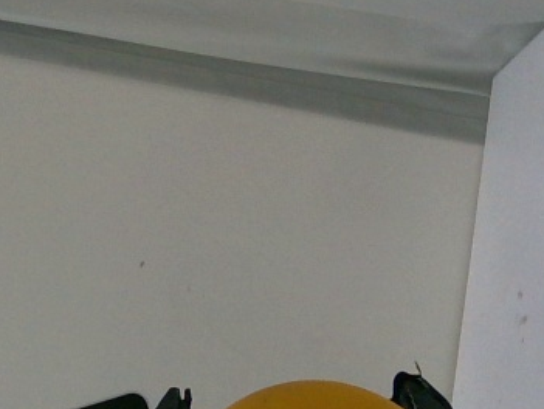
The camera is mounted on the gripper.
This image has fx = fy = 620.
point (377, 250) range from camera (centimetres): 82.9
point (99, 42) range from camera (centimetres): 86.2
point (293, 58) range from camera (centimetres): 83.9
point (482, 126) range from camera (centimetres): 86.1
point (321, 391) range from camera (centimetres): 7.8
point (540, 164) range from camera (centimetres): 67.8
